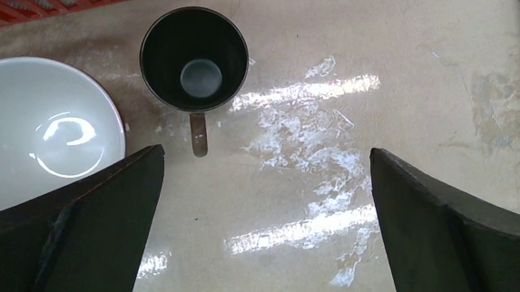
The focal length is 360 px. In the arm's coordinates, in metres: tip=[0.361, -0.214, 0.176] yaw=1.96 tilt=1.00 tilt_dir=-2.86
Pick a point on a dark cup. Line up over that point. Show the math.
Dark cup: pixel (193, 49)
Going straight down, the gripper lands at: (242, 153)
Offset right in the picture ≈ -0.042 m
Offset up in the picture ≈ 0.082 m
Picture right, in the arm's axes = (cos(yaw), sin(yaw)) = (cos(1.96), sin(1.96)) = (-0.379, 0.925)
Picture up, in the arm's axes = (-sin(yaw), cos(yaw)) = (-0.925, -0.379)
Move = offset right × picture right + offset up × picture up = -0.042 × (-0.379, 0.925) + 0.082 × (-0.925, -0.379) = (-0.060, -0.070) m
Target = tip + move = (0.361, -0.214) + (-0.060, -0.070) = (0.301, -0.284) m
Length of the move = √((-0.060)² + (-0.070)²) = 0.092 m
Lined up before moving (within 0.02 m)? 0.092 ≥ 0.02, so no
